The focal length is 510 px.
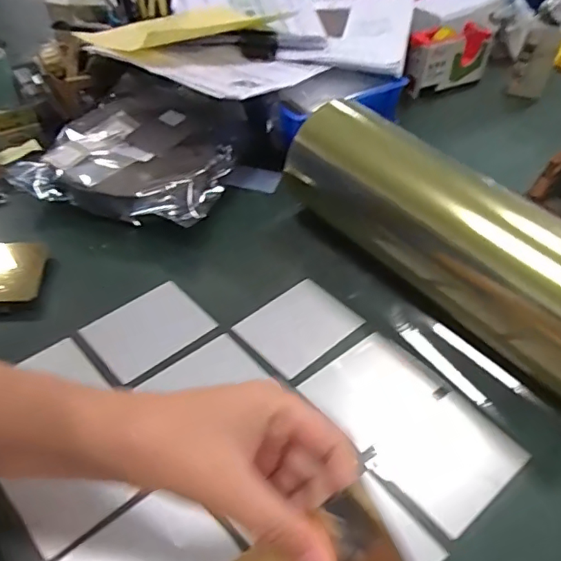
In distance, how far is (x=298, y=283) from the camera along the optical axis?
1.686 feet

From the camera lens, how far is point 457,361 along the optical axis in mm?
439

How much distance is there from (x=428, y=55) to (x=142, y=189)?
0.474m

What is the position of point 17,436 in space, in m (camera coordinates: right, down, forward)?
(-0.137, 0.082, 0.261)

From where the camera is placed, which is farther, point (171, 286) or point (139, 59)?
point (139, 59)

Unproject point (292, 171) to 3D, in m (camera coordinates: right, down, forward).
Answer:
(0.013, -0.116, 0.568)

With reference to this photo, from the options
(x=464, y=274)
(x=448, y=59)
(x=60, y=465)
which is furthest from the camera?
(x=448, y=59)

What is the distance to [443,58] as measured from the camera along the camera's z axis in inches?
30.45

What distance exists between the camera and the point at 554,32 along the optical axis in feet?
2.448

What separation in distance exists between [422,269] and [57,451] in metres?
0.376

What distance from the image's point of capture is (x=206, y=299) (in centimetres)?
49.7

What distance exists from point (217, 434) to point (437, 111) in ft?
2.362

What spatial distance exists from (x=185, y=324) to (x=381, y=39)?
52.8 cm

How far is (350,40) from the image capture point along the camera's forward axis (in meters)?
0.759

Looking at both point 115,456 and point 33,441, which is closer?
point 115,456

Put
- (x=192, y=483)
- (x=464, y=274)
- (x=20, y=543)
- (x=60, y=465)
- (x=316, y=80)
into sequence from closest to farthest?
(x=192, y=483) < (x=60, y=465) < (x=20, y=543) < (x=464, y=274) < (x=316, y=80)

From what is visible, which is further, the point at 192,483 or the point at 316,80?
the point at 316,80

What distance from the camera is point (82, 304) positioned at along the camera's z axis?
1.622ft

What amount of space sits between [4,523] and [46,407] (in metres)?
0.154

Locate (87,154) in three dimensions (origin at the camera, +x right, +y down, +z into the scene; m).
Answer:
(-0.216, -0.138, 0.593)

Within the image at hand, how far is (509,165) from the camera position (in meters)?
0.691

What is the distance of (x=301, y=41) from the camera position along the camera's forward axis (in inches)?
28.83

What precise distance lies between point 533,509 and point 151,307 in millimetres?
369
